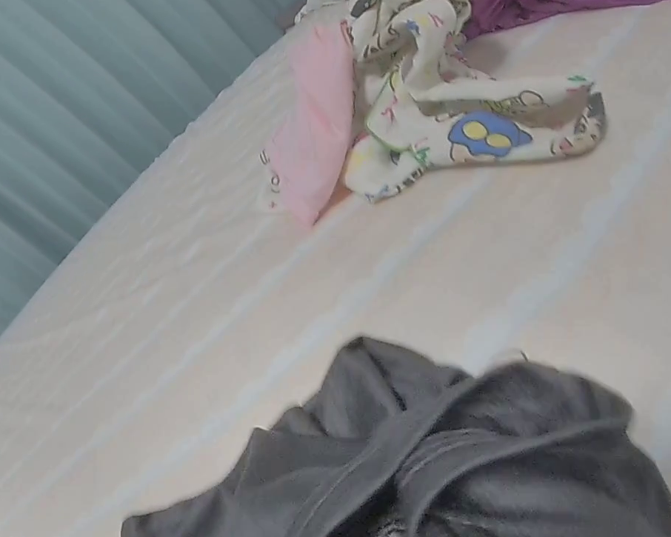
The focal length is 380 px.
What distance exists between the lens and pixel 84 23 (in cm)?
106.5

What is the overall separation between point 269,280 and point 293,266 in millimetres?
22

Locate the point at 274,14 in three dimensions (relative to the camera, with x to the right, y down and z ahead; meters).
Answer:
(-0.165, -0.977, 1.385)

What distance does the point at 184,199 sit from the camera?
56.8 cm

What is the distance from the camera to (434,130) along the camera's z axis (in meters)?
0.258

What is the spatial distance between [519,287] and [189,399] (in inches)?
8.26

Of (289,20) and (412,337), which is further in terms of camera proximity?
(289,20)

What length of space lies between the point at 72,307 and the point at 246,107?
511mm

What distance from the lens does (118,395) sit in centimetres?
29.3

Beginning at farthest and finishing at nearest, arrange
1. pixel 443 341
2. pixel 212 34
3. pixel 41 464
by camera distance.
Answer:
pixel 212 34
pixel 41 464
pixel 443 341

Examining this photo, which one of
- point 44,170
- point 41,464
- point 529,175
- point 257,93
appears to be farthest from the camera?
point 44,170

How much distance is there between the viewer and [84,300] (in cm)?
56.3

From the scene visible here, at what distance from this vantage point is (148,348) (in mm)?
320

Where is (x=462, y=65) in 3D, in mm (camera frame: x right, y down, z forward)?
(110, -164, 314)

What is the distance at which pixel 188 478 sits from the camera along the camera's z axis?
0.622 ft

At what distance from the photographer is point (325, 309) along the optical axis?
0.235 meters

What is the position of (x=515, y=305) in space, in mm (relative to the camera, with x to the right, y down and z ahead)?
(82, 14, 177)

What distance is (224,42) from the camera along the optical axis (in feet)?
4.372

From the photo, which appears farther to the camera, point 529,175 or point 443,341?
point 529,175

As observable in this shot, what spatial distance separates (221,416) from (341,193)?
0.192 meters

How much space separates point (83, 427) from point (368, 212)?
31.8 centimetres

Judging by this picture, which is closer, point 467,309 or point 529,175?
point 467,309

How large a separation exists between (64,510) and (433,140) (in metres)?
0.394
